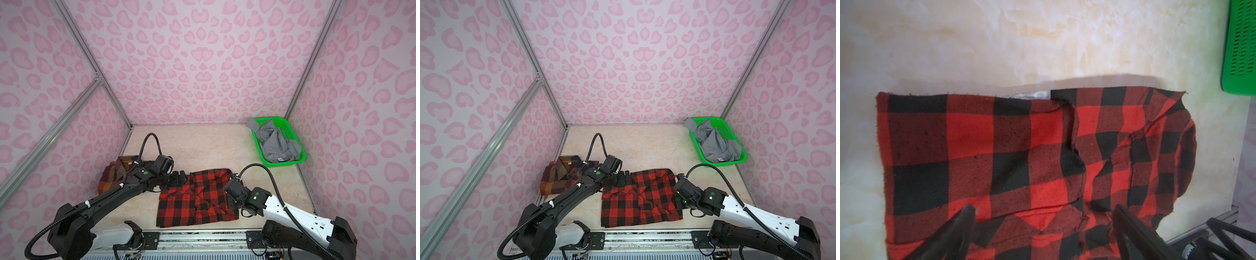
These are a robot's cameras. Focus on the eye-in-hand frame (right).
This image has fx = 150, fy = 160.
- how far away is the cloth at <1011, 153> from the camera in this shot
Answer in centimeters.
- 15.4 cm
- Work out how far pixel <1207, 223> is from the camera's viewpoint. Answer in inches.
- 15.4 in
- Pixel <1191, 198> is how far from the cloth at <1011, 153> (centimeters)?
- 45.8 cm
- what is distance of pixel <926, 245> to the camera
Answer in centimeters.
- 6.3 cm
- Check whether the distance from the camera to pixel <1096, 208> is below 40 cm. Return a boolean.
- true
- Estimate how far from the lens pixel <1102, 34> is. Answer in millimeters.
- 207 mm
